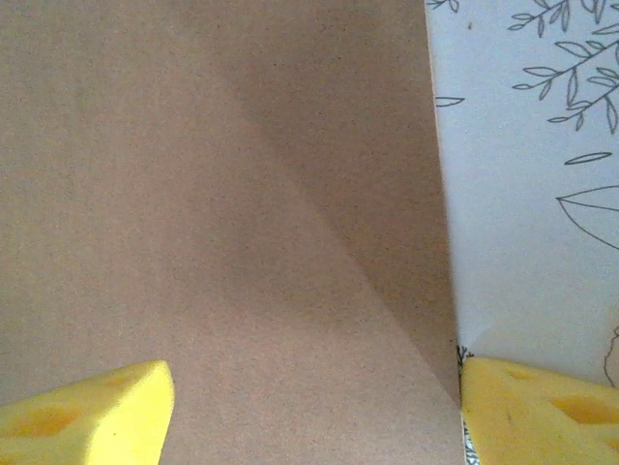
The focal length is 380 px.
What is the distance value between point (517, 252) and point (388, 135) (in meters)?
0.04

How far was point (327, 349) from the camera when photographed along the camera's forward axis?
0.351 ft

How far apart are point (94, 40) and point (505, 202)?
0.496 ft

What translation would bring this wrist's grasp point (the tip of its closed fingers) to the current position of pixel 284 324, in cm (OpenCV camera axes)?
(-0.9, -0.8, 1.9)

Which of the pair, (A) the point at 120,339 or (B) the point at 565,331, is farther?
(A) the point at 120,339

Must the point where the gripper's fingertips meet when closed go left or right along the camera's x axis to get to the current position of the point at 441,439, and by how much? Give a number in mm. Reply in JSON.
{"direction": "right", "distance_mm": 32}

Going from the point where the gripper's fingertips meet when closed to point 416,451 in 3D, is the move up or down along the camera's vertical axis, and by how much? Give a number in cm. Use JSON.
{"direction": "down", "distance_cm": 2.2}

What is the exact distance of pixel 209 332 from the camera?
0.414 ft

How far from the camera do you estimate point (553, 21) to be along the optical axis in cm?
7.7

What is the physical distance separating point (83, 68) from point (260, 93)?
8.4cm

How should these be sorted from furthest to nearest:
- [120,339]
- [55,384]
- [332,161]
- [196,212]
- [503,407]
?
[55,384] → [120,339] → [196,212] → [332,161] → [503,407]

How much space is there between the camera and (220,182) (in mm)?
119

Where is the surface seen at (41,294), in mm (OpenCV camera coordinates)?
(-125, 28, 172)

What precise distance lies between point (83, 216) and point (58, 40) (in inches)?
2.79

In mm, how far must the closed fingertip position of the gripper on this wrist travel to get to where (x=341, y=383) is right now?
16

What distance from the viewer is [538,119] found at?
0.263 feet

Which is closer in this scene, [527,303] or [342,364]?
[527,303]

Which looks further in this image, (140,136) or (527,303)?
(140,136)

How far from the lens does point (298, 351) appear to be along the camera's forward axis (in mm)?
111

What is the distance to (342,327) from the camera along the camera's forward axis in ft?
0.34

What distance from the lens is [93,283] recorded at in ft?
0.50

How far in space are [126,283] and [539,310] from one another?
0.14 m

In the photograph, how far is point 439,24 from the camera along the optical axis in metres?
0.09

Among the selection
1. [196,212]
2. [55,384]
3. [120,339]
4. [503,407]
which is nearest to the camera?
[503,407]

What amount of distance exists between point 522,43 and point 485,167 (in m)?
0.03

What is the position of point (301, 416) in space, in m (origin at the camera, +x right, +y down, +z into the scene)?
(-0.003, 0.055, 0.113)

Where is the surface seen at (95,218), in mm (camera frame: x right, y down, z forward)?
(-86, -5, 149)
